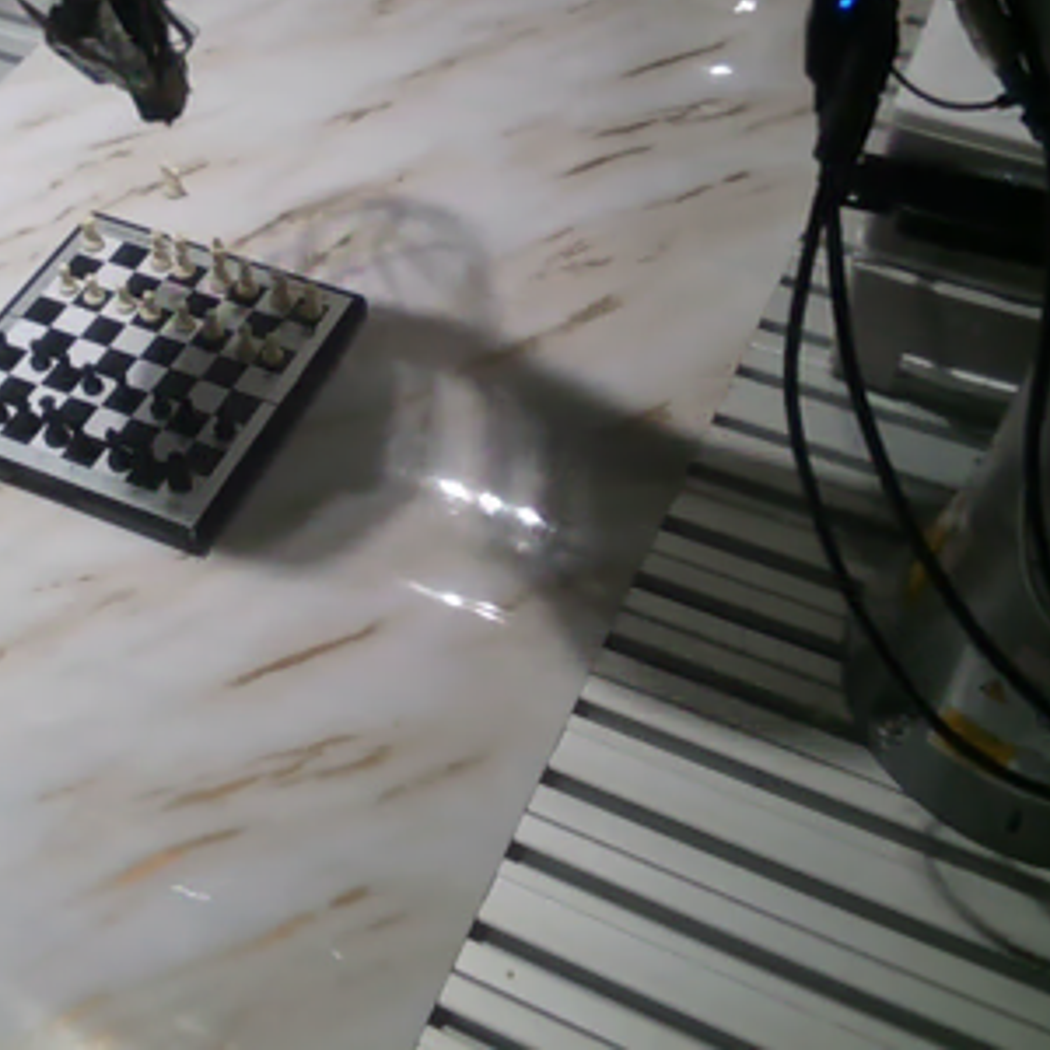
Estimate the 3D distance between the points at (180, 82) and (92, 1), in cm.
8.4
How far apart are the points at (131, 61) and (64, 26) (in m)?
0.045
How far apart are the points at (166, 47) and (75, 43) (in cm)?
8.5
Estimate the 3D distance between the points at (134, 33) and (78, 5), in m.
0.048
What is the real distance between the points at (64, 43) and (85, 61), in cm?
2.2
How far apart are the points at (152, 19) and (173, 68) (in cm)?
3.0
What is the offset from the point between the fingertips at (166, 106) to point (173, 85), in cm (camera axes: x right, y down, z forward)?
0.4, -1.0, -0.3
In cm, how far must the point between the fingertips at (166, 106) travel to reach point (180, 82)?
1.5
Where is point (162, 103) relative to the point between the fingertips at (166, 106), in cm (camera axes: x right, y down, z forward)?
0.1, 0.2, -2.0
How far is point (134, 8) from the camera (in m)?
0.773
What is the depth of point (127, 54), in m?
0.769
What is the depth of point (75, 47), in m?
0.746
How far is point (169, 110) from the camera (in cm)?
82.7
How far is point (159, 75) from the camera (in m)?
0.811
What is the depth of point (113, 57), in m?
0.759
